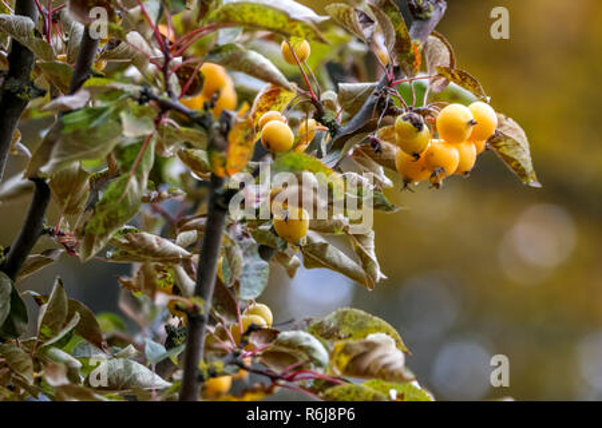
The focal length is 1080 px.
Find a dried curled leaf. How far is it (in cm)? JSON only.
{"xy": [369, 359], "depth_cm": 53.1}
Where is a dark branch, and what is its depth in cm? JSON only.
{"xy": [204, 288], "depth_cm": 52.8}
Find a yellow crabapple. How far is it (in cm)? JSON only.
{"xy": [411, 134], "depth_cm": 60.7}
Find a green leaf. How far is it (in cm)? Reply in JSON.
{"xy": [117, 206], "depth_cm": 54.9}
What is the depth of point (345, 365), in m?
0.54
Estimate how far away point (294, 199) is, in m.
0.58
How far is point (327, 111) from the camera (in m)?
0.68
